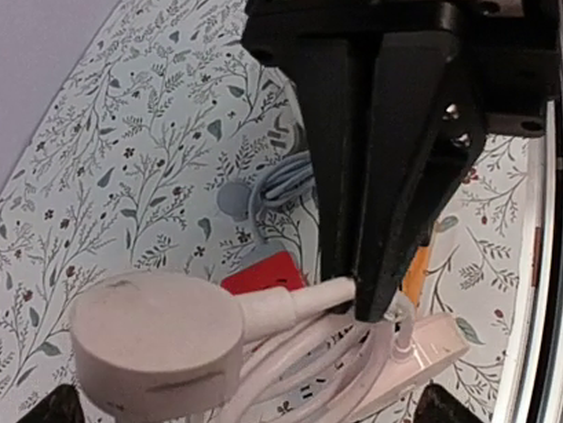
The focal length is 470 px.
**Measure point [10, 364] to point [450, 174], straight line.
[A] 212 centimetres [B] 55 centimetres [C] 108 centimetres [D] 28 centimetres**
B

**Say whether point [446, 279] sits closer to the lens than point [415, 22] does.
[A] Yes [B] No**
B

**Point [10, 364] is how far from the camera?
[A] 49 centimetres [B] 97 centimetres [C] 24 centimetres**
A

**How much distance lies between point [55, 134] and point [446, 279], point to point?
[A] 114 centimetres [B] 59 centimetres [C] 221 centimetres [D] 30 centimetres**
B

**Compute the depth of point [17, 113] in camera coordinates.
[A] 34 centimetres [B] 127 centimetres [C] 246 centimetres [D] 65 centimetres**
D

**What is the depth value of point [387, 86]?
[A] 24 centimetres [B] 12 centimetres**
B

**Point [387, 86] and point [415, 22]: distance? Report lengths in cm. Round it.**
2 centimetres

